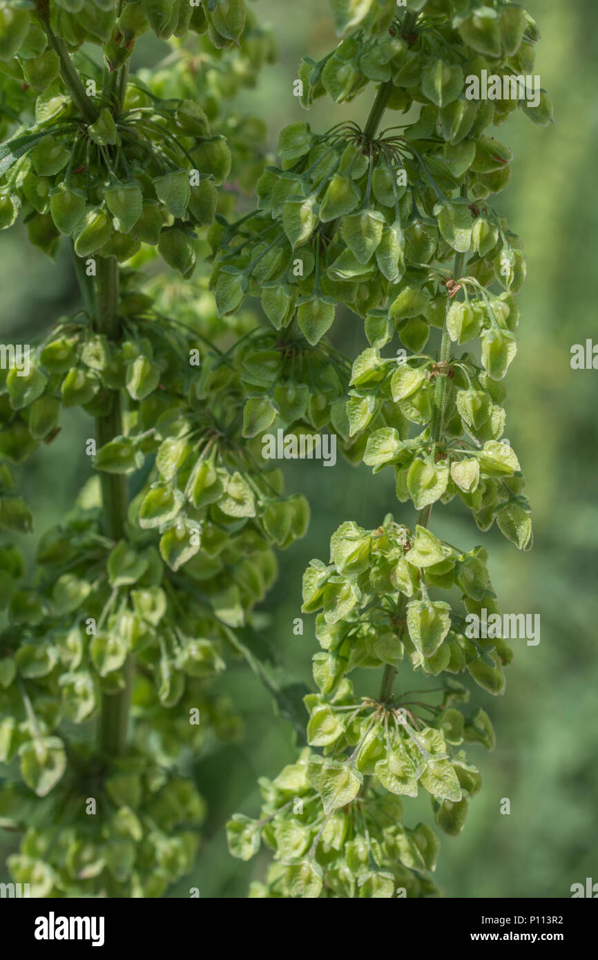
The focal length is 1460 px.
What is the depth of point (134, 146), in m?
0.14
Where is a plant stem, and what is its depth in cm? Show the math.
Location: (369, 132)
Edge pixels: (391, 691), (409, 12)
Size in pixels = sqrt((409 - 391)^2 + (691 - 12)^2) = 679 px
Physical size ≈ 5.9 cm
Distance from the camera = focal length * physical size / size in pixels = 1460 * 5.9 / 679 = 12.7 cm
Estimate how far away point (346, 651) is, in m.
0.13
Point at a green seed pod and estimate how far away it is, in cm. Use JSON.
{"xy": [428, 625], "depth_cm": 12.1}
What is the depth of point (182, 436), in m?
0.14
